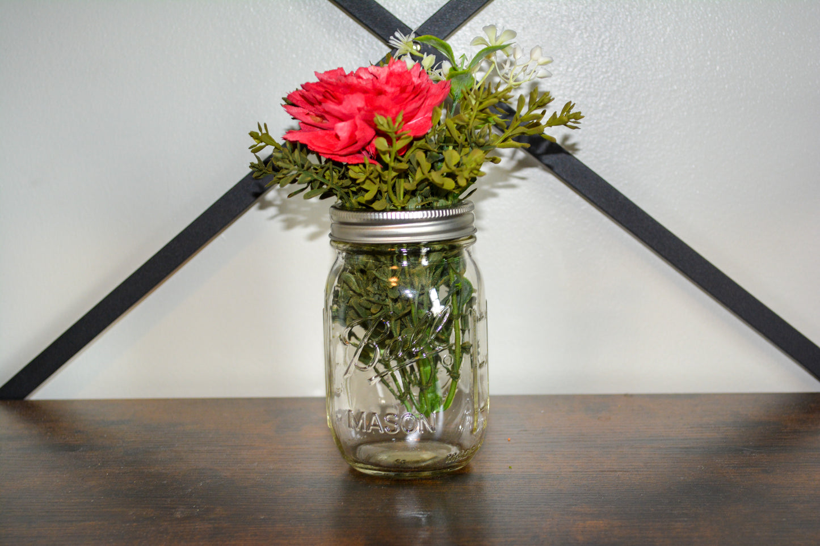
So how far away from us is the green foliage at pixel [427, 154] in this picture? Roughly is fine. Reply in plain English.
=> Depth: 465 mm.
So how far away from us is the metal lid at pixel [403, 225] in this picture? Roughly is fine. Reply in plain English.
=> Depth: 463 mm.
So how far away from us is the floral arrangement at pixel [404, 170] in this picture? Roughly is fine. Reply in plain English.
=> Depth: 462 mm.
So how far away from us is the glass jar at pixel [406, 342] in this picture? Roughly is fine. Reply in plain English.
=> Depth: 482 mm.
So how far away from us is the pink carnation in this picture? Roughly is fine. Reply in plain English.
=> Depth: 440 mm.
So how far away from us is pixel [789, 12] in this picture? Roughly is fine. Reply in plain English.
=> Depth: 582 mm.
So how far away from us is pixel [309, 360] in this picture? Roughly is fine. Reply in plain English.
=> That's 631 mm.
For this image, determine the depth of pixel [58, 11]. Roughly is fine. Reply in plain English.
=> Estimated at 594 mm.
